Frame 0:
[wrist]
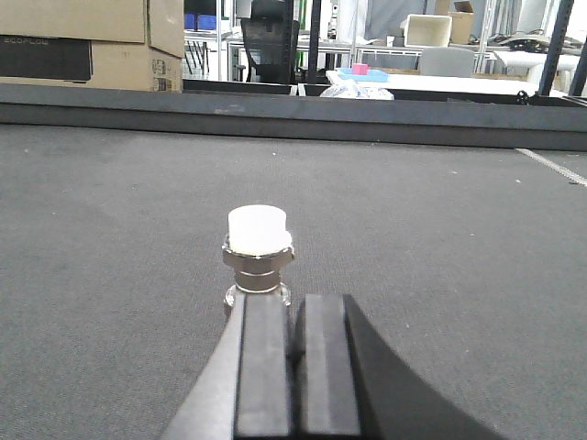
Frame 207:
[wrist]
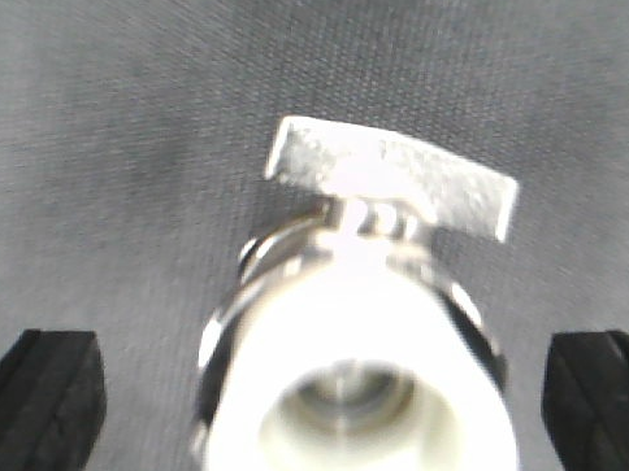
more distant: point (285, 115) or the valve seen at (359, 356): Point (285, 115).
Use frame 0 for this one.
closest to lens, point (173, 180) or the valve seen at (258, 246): The valve seen at (258, 246).
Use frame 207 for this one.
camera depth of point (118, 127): 18 cm.
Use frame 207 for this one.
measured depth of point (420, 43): 17 cm.
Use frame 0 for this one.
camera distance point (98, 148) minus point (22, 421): 52 cm.
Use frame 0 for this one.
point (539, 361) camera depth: 33 cm.
